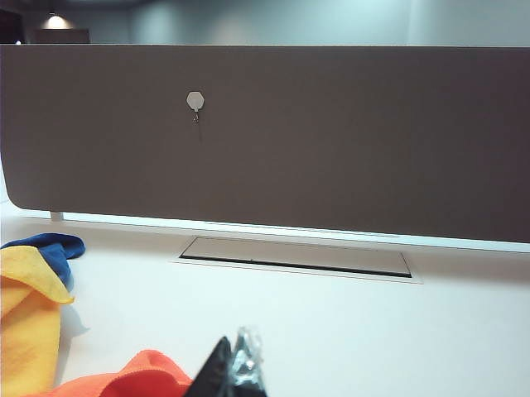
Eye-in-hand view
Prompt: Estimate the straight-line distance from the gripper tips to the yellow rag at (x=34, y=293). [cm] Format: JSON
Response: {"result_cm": 37.9}

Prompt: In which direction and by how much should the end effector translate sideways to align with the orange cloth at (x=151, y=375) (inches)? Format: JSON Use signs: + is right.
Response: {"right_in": -3.2}

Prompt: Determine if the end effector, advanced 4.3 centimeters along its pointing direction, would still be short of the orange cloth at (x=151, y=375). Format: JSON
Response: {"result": true}

